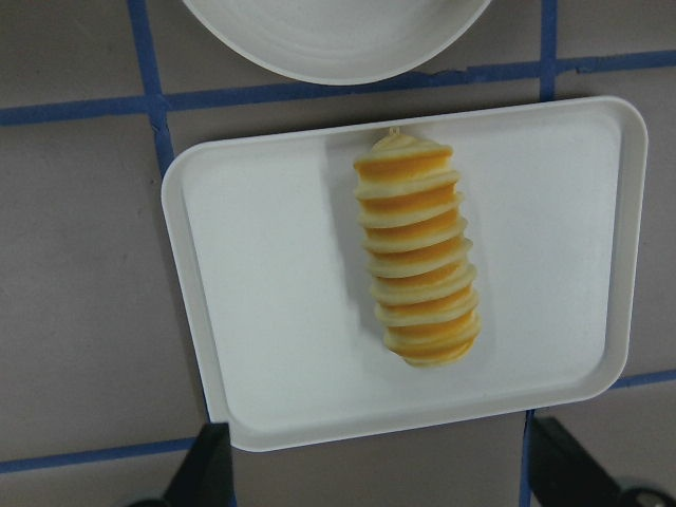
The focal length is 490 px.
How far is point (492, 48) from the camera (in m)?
0.297
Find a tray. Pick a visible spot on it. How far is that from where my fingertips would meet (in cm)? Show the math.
Where the fingertips would meet: pixel (376, 430), depth ≈ 16.0 cm
Tray: pixel (297, 367), depth ≈ 35.0 cm
Ahead = object depth − fingertip depth = 35.0 − 16.0 = 19.0 cm
Right of the fingertips ≈ -4.2 cm
Down from the fingertips ≈ 2.3 cm
Straight-line distance = √(ahead² + right² + down²) = √(19.0² + (-4.2)² + 2.3²) = 19.6 cm
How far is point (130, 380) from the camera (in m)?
0.342
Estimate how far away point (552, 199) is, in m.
0.330
